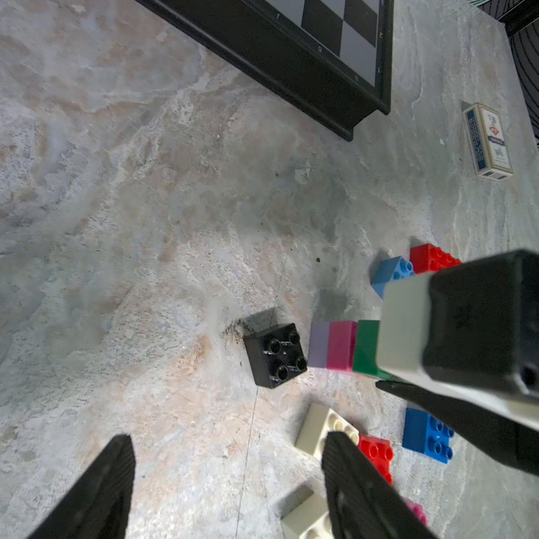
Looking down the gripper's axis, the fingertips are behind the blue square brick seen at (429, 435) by 10.4 centimeters.
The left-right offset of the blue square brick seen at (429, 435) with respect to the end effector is 16.7 centimeters to the right.
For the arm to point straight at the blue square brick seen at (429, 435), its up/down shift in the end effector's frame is 13.5 centimeters down.
